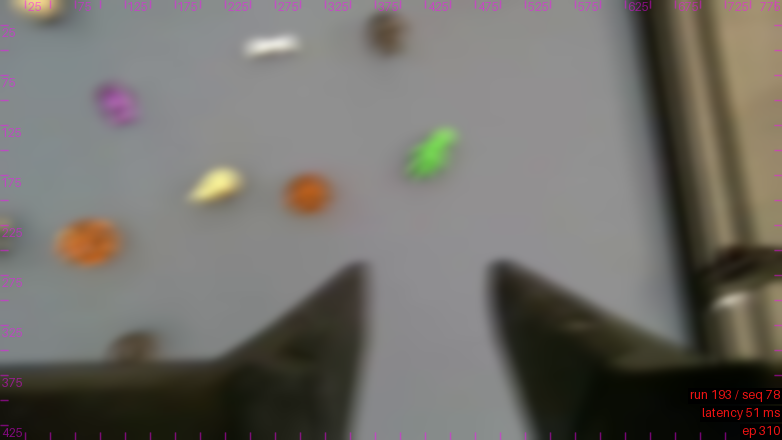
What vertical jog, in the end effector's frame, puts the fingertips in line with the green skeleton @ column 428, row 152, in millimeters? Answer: Up by 7 mm.
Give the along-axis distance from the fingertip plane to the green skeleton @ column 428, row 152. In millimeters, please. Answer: 151 mm.
